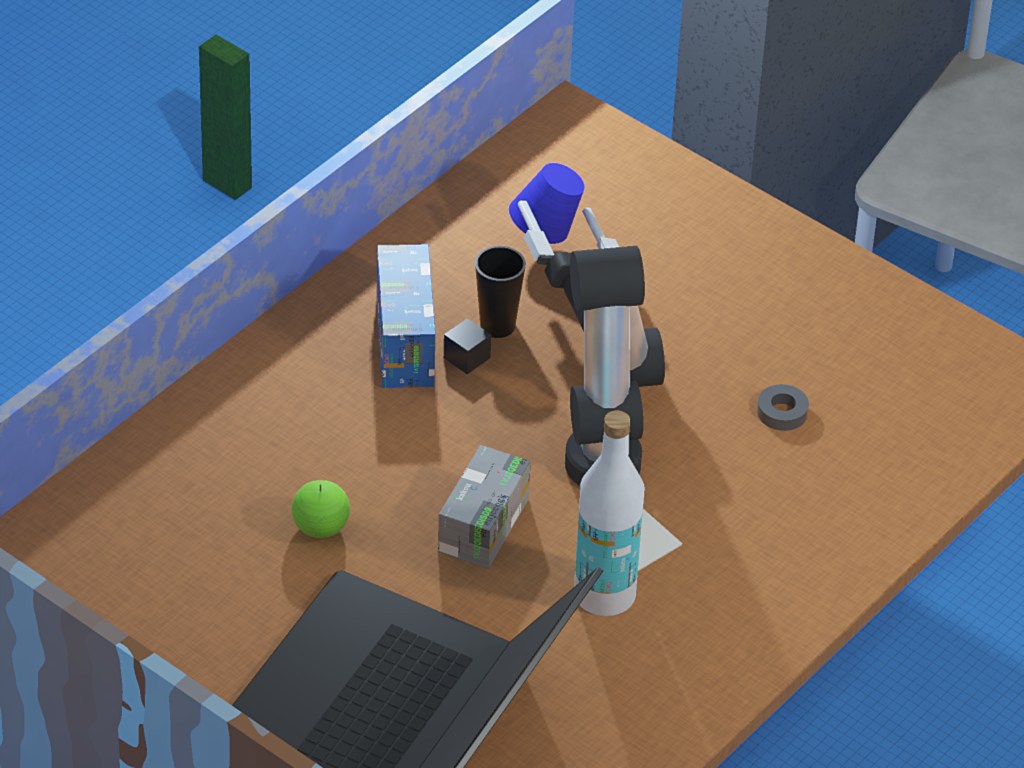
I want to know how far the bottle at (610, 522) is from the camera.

469 cm

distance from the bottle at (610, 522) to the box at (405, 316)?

49 cm

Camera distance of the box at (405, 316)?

503 cm

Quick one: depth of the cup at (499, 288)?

507 cm

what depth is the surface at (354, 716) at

467 cm

